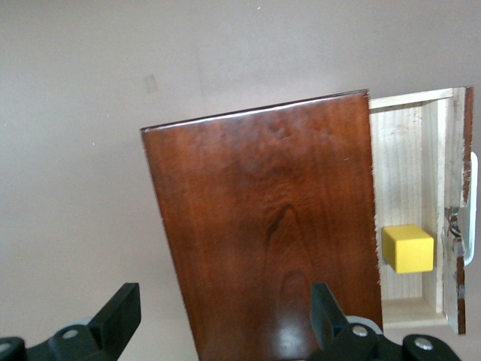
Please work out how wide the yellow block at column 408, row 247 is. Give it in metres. About 0.072 m.
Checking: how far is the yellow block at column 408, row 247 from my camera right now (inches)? About 16.3 in.
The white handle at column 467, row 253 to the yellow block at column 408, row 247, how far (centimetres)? About 6.8 cm.
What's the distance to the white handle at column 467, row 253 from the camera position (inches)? About 15.1 in.
